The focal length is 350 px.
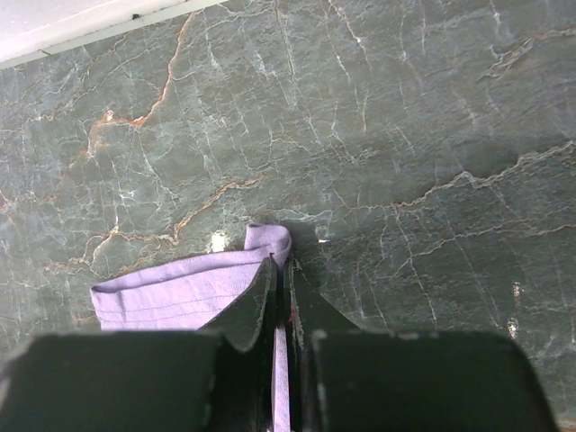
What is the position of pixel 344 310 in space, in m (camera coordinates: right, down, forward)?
(0.024, 0.038, 0.145)

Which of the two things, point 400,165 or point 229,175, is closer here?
point 400,165

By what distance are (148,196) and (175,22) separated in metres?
0.090

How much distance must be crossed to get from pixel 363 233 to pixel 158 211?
11.2cm

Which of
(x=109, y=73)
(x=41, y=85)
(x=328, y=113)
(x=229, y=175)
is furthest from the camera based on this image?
(x=41, y=85)

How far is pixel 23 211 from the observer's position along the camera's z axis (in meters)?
0.256

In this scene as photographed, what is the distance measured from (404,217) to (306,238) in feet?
0.136

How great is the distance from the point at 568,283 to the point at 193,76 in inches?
6.76

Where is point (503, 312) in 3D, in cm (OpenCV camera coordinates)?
(7.4, 3.2, 11.8)

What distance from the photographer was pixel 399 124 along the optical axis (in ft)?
0.419

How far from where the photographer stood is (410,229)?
0.130 meters

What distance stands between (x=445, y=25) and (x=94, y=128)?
0.192 m

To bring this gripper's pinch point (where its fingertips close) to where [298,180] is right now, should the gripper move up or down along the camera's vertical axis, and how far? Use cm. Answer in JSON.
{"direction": "up", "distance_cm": 3.6}

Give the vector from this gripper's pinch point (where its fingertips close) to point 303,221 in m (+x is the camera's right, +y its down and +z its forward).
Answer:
(0.009, -0.019, 0.001)

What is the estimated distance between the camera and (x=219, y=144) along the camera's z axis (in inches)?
6.56

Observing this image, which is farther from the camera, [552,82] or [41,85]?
[41,85]

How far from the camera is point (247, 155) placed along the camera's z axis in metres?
0.160

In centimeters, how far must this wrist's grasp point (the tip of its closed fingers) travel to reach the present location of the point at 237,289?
3.1

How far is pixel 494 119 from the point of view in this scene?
0.373 feet

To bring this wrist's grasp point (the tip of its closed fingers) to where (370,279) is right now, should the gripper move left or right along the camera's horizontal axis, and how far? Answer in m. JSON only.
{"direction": "right", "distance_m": 0.035}

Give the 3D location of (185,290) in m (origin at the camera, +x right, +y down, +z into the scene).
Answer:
(-0.052, 0.038, 0.183)

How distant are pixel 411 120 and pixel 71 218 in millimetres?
215

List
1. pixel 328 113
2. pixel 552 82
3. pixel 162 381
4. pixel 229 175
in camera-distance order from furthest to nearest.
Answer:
1. pixel 229 175
2. pixel 328 113
3. pixel 552 82
4. pixel 162 381

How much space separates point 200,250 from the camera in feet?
0.587

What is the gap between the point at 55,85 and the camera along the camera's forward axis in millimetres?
223

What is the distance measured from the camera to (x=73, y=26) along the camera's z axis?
210 millimetres

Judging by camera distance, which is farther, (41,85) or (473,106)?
(41,85)
